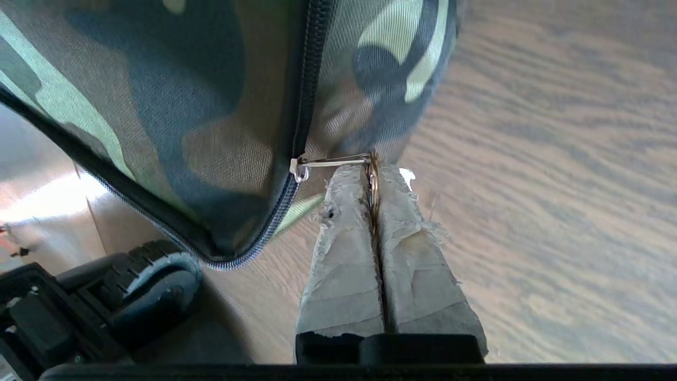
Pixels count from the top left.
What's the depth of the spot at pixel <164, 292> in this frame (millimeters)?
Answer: 531 mm
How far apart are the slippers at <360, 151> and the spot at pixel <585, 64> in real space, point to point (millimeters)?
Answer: not found
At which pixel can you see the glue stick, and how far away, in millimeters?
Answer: glue stick not found
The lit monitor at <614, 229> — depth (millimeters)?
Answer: no lit monitor visible
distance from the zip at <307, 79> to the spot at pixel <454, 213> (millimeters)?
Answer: 202 mm
